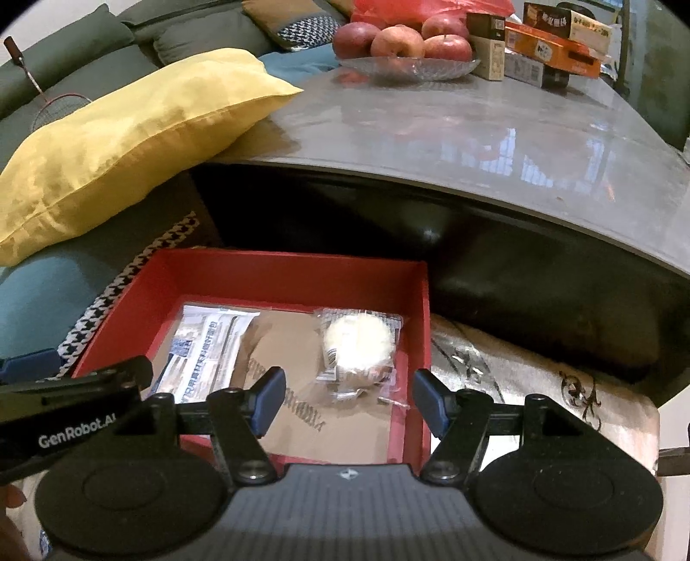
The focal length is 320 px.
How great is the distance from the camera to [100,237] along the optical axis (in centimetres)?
26.9

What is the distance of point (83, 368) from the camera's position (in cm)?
20.3

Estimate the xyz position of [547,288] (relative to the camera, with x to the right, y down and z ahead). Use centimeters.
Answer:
(15.3, -1.0, 21.4)

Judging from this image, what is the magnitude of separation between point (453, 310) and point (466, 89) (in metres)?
0.317

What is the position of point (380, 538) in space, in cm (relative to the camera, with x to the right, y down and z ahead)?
(0.5, 3.7, 4.0)

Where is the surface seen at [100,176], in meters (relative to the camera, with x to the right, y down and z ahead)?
(-0.212, -0.107, 0.200)

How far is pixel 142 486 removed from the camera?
0.144 feet

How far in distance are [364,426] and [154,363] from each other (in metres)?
0.220

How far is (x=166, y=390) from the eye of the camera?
23.9cm

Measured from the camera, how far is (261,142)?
0.900ft

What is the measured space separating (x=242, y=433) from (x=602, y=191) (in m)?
0.268

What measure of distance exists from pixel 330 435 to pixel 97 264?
11.79 inches

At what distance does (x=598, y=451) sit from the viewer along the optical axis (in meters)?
0.050

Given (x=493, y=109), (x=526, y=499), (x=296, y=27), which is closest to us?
(x=526, y=499)

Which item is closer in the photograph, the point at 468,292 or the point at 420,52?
the point at 468,292

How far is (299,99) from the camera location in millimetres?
371

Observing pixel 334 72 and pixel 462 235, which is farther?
pixel 334 72

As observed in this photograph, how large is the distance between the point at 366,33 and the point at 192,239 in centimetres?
39.7

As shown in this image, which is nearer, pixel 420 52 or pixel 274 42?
pixel 420 52

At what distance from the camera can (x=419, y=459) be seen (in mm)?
163

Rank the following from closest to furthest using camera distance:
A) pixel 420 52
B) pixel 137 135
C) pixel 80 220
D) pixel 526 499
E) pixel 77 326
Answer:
pixel 526 499 → pixel 137 135 → pixel 80 220 → pixel 77 326 → pixel 420 52

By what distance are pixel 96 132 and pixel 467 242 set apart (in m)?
0.352

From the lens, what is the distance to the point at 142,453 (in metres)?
0.053
